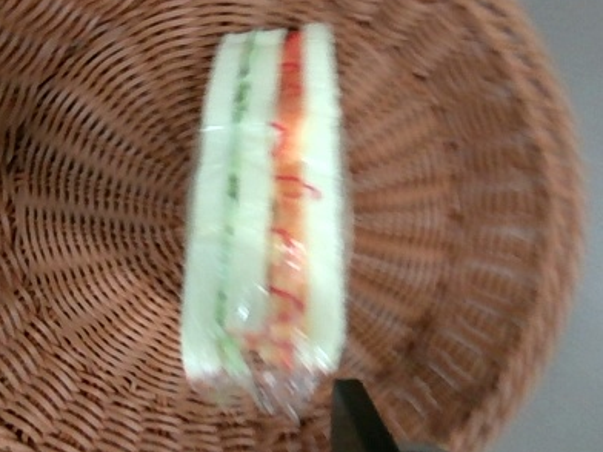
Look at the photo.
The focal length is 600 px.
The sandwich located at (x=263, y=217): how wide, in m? About 0.054m.
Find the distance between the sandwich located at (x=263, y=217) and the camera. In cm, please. About 19.6cm.
